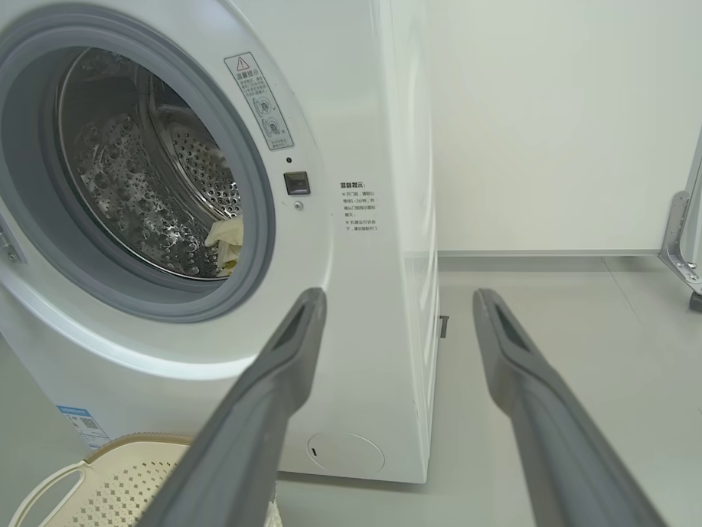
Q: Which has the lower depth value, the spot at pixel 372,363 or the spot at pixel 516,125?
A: The spot at pixel 372,363.
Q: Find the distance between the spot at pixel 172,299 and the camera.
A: 46 cm.
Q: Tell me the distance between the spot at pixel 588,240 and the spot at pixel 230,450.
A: 106 cm.
